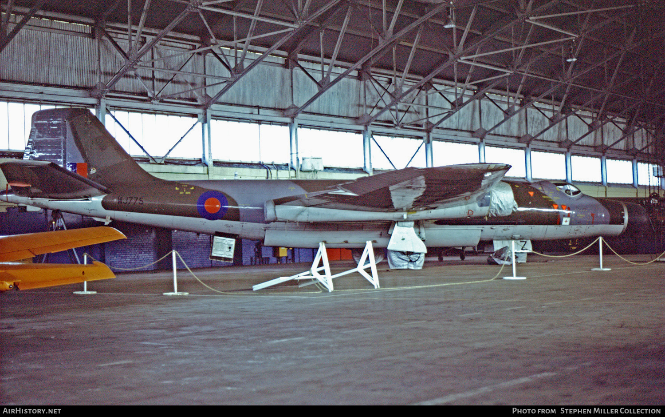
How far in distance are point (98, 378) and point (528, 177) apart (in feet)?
115

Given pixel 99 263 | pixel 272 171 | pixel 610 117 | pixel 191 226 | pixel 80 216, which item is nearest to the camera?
pixel 99 263

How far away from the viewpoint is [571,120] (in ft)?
127

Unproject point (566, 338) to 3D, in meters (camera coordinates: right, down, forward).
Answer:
(2.42, 1.35, 5.46)

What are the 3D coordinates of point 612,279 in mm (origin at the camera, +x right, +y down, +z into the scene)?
(6466, 1650, 12180)

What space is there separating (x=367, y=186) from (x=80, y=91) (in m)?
15.6

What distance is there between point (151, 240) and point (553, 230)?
54.7ft

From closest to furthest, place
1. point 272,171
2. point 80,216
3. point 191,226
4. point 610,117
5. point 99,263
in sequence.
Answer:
point 99,263
point 191,226
point 80,216
point 272,171
point 610,117

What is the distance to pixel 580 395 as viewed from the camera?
136 inches

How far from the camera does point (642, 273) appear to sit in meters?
13.8

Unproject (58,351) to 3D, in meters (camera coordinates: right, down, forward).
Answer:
(-2.83, 1.48, 5.45)

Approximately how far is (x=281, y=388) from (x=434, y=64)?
2894cm

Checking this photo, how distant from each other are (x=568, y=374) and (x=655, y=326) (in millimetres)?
2772

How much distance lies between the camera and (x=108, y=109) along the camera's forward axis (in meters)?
23.2

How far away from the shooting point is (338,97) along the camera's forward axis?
2905cm

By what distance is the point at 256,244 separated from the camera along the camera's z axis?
87.5ft

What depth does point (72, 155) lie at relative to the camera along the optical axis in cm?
1627

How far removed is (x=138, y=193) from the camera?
15922 mm

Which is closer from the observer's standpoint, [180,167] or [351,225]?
[351,225]

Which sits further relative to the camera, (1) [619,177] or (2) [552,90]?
(1) [619,177]

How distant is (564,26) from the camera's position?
92.2 ft

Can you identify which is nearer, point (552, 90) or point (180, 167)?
point (180, 167)

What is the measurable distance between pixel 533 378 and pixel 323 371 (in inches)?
63.5
